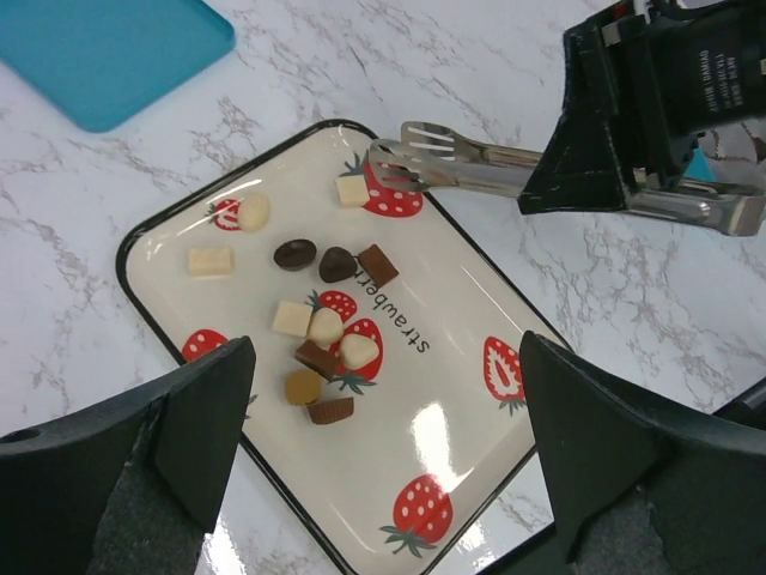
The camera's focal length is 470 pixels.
Looking at the chocolate @ <339, 264>, how wide is it?
Options: 30 mm | 48 mm | 18 mm
30 mm
What distance is the chocolate @ <339, 264> from the camera at?
Options: 397 mm | 3676 mm | 834 mm | 1751 mm
397 mm
Estimate the real-world distance between the chocolate @ <339, 264> and the tray @ <387, 484>.
Options: 83 mm | 875 mm | 182 mm | 399 mm
182 mm
